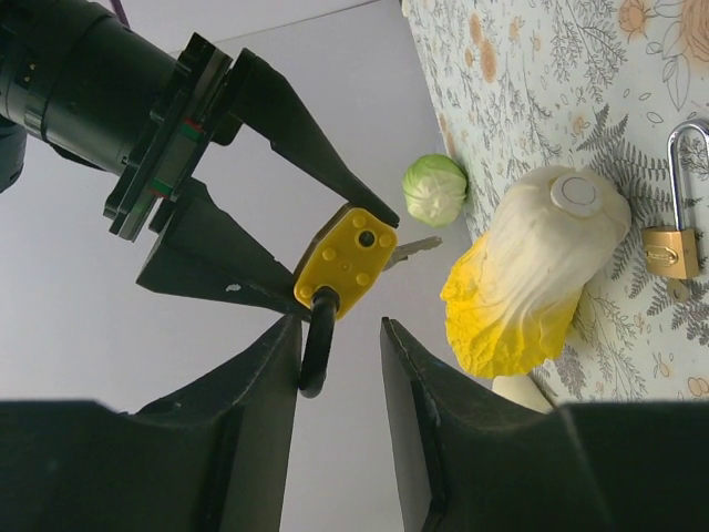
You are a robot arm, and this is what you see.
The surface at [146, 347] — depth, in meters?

0.658 meters

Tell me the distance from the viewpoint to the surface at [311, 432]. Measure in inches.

25.4 inches

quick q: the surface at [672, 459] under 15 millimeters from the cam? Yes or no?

No

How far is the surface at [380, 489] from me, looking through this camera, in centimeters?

63.2 centimeters

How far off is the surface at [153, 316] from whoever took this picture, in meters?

0.660 meters

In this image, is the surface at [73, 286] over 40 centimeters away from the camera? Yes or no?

Yes

